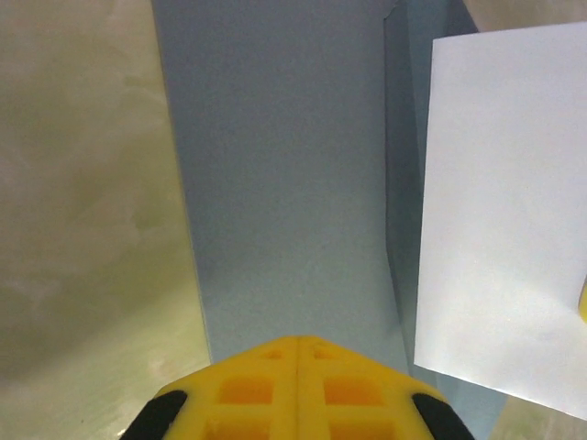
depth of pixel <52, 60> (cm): 9
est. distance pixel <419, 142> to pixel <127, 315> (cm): 14
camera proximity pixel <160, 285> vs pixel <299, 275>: pixel <160, 285>
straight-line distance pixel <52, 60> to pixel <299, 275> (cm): 10
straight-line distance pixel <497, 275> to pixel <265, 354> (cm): 9
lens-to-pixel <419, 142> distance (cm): 17
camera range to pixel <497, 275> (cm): 13
